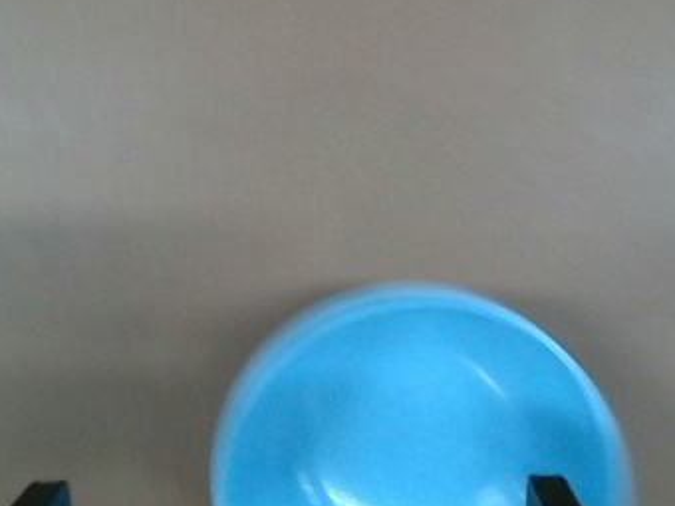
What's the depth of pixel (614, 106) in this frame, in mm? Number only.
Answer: 292
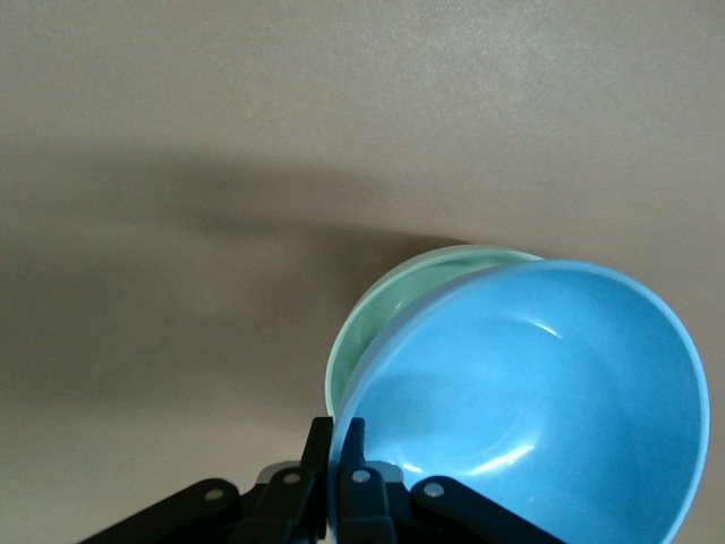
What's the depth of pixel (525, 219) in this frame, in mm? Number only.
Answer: 223
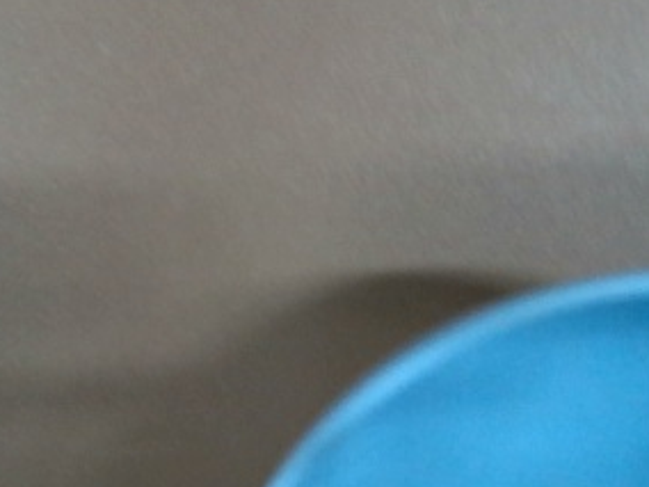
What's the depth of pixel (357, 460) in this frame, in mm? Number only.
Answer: 158
